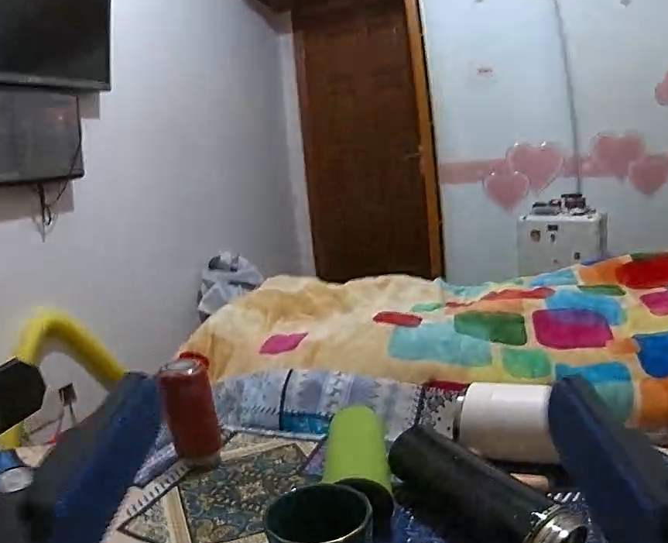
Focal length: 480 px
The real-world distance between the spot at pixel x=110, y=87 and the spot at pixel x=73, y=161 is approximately 0.34 metres.
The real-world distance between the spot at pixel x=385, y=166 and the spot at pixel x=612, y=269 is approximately 2.02 metres.
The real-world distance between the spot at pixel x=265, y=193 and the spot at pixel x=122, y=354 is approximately 1.44 metres.
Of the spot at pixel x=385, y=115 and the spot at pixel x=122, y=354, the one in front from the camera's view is the spot at pixel x=122, y=354.
